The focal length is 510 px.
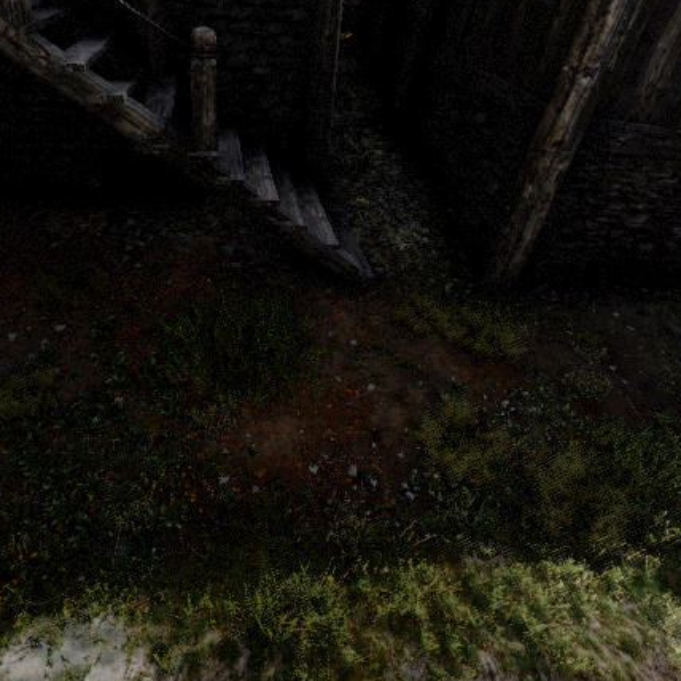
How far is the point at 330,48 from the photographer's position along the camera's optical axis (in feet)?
24.1

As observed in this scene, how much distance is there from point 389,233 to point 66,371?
540cm

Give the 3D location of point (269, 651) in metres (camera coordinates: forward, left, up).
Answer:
(3.88, 0.54, -2.20)

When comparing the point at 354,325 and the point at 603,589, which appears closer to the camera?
the point at 603,589

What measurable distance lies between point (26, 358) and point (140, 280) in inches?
69.6

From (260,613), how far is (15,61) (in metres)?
5.66

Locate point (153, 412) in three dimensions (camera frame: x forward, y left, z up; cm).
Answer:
(535, 201, -74)

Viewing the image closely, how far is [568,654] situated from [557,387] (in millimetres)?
3143

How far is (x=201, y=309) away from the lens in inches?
241

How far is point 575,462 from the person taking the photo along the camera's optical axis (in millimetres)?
5626

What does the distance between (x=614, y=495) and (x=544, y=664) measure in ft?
6.20

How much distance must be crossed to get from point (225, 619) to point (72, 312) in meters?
4.24

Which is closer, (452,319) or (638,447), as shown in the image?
(638,447)

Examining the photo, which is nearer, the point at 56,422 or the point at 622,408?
the point at 56,422

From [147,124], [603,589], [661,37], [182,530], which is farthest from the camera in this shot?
[661,37]

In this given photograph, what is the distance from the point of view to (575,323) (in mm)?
7773

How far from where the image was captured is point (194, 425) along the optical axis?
5.37 metres

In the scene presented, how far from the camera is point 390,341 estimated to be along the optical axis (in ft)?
22.7

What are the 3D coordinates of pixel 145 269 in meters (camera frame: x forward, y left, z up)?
(7.09, 2.85, 1.05)

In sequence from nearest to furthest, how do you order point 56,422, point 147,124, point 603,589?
1. point 603,589
2. point 56,422
3. point 147,124

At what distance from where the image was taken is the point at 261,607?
12.8 ft

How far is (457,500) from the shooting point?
520 centimetres

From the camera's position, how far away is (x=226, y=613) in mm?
4037
